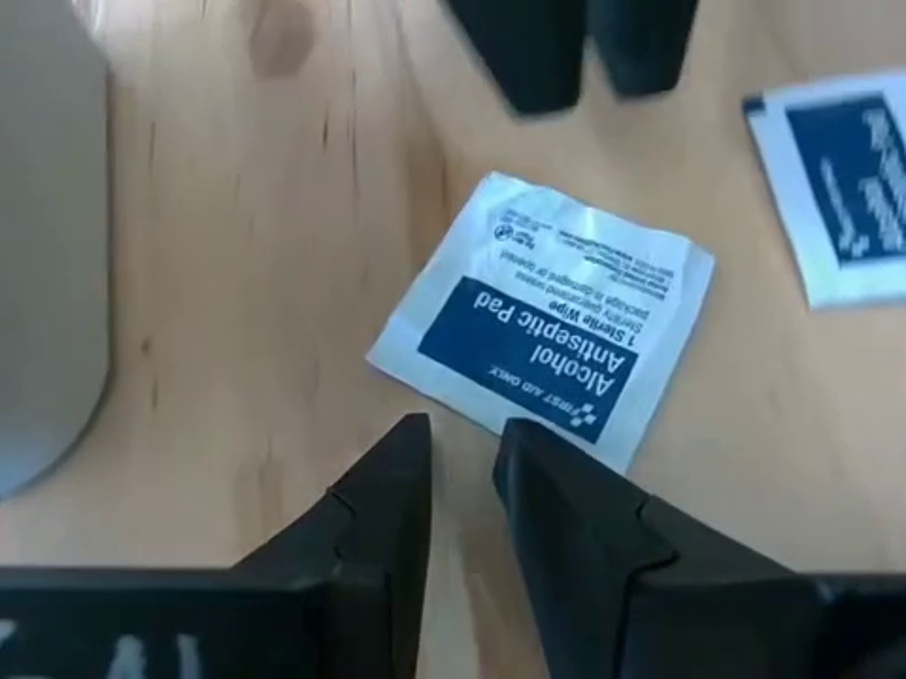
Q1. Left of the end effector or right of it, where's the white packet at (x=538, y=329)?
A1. Easy: right.

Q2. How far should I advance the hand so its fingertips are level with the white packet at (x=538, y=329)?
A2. Something like 0.4 in.

